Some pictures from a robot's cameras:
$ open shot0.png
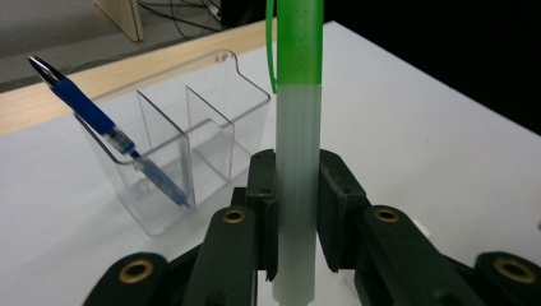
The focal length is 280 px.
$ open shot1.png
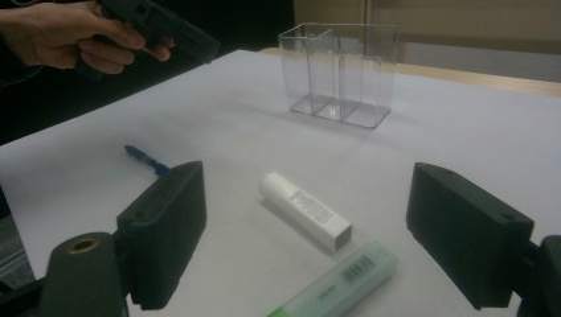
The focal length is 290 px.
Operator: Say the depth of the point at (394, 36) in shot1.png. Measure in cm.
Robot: 31.0 cm.
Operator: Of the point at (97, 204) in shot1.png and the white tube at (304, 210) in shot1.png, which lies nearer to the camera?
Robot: The white tube at (304, 210) in shot1.png.
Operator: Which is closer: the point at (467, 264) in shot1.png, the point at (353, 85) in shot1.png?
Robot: The point at (467, 264) in shot1.png.
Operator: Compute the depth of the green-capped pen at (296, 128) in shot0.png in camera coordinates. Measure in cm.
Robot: 8.2 cm.
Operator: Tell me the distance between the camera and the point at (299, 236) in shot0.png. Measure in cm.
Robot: 8.8 cm.
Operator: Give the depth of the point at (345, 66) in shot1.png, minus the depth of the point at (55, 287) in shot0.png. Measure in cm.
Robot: 11.8 cm.
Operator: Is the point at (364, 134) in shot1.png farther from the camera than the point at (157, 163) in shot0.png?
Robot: Yes.
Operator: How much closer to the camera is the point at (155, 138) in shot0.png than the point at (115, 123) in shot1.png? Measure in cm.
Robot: 23.3 cm.
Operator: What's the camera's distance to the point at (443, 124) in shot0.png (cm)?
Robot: 38.7 cm.
